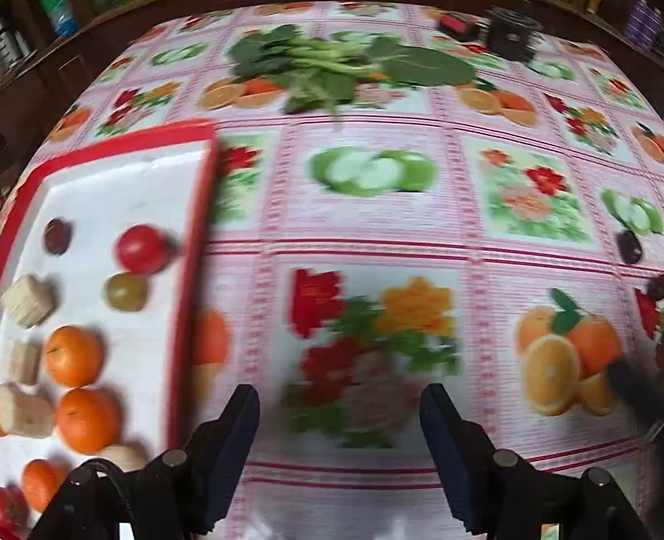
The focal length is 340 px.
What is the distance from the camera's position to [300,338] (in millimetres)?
168

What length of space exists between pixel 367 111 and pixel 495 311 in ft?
0.60

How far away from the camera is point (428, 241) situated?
0.635ft

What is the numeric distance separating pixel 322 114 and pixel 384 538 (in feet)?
0.94

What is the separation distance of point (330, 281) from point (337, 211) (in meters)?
0.05

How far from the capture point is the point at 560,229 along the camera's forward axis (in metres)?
0.20

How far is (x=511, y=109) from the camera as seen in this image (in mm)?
266

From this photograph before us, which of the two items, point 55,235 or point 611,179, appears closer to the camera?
point 55,235

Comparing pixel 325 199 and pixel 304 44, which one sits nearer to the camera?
pixel 325 199

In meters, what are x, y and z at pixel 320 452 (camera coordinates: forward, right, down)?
(0.141, -0.006, 0.084)

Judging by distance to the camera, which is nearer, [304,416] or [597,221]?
[304,416]

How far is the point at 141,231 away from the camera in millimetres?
172

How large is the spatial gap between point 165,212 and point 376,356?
6.53 inches

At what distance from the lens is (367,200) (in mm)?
208

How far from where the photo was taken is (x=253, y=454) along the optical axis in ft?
0.46

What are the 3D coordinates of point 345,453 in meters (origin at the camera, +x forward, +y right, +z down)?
(0.141, 0.006, 0.084)

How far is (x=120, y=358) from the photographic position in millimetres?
162
